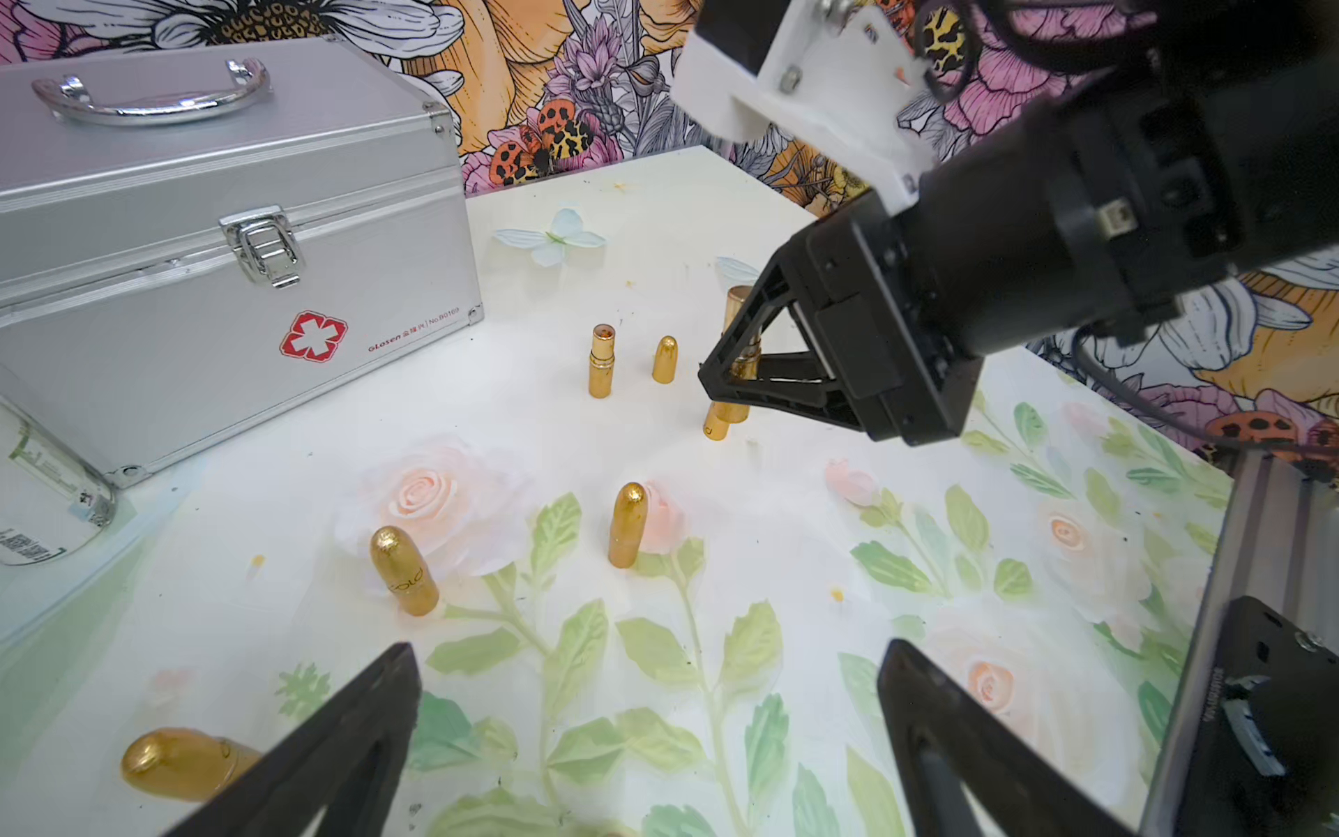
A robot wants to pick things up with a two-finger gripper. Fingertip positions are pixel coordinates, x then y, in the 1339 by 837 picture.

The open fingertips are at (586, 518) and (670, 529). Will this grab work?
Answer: Yes

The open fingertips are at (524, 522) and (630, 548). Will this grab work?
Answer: No

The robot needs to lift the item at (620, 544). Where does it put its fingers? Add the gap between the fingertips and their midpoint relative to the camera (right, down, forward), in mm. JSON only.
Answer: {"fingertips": [[584, 513], [673, 534]], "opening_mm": 53, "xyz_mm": [-16, 65, 272]}

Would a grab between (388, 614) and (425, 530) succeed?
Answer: Yes

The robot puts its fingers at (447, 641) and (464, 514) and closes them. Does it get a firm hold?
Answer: No

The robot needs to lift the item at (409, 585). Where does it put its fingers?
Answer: [[361, 598], [441, 545]]

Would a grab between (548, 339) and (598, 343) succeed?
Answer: No

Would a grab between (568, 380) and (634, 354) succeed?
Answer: Yes

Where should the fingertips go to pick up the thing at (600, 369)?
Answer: [[576, 363], [627, 368]]

